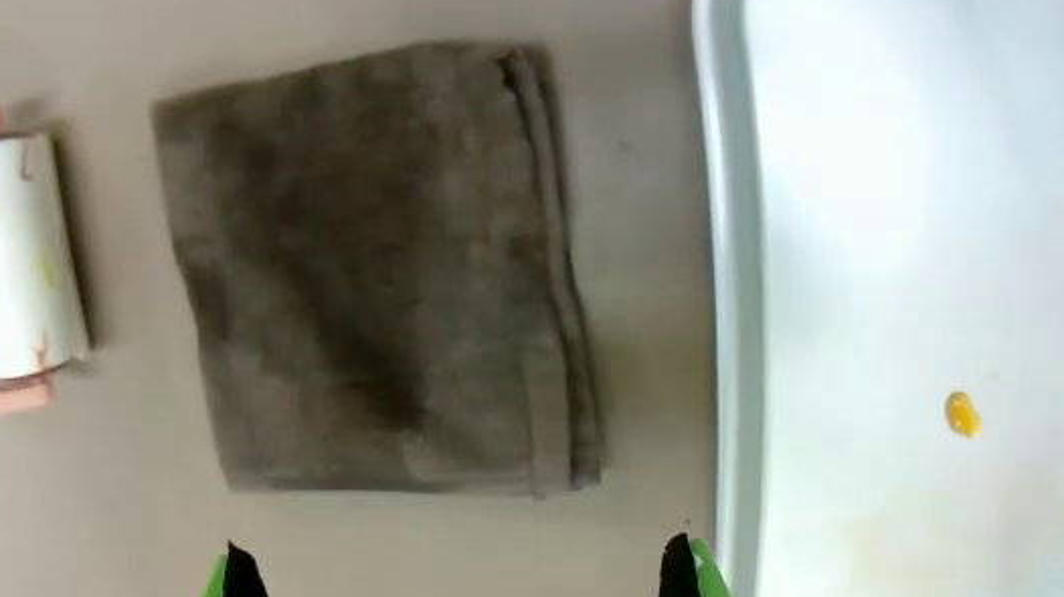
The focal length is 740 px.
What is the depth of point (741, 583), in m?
0.242
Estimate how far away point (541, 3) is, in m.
0.229
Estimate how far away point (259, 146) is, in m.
0.265
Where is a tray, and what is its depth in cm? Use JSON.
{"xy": [878, 247], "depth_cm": 21.1}
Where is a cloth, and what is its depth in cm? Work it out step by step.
Location: (371, 270)
Edges: (348, 59), (409, 490)
Span in the image = sqrt((409 - 348)^2 + (490 - 59)^2) = 435 px
Physical span: about 16.0 cm
Depth = focal length * physical span / span in the image = 740 * 16.0 / 435 = 27.2 cm
